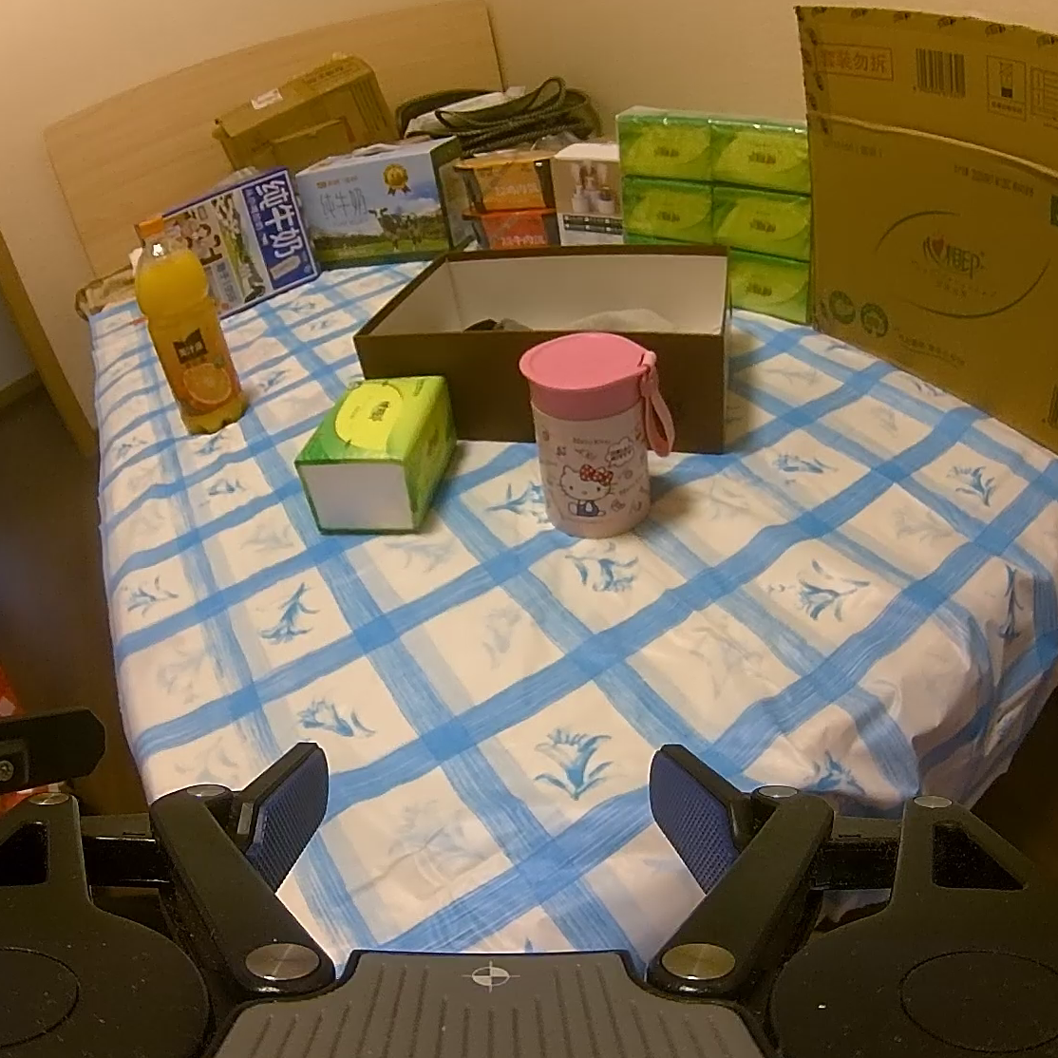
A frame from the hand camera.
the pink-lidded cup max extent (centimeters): 15.8
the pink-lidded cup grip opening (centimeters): 10.1
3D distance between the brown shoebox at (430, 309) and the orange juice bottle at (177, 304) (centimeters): 29.6
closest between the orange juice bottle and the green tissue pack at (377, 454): green tissue pack
